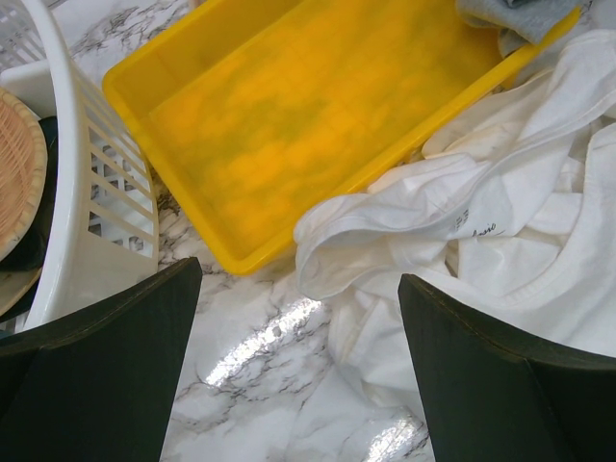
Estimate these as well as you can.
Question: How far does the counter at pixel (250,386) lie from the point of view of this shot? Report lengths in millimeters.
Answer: about 333 mm

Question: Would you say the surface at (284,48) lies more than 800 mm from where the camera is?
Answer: no

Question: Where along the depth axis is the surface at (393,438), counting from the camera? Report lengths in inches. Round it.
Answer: about 12 in

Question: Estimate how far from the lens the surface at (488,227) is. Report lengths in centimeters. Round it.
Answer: about 27 cm

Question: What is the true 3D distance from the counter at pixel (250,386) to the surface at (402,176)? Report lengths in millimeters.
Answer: about 223 mm

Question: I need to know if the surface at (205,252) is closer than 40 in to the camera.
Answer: yes

